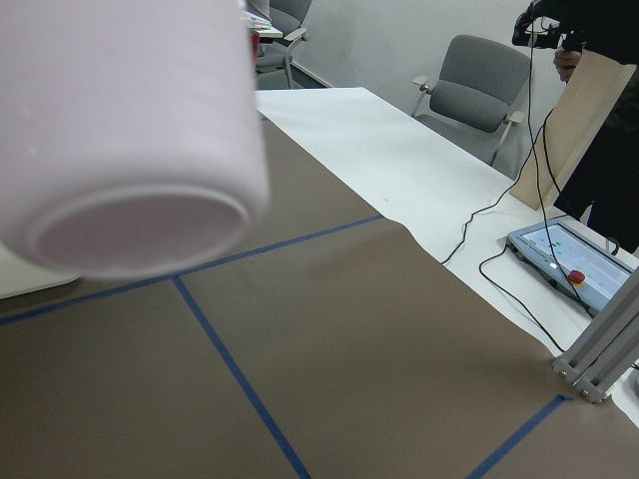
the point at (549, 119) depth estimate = 1165 mm
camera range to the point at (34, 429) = 416 mm
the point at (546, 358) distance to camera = 637 mm
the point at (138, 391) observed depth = 468 mm
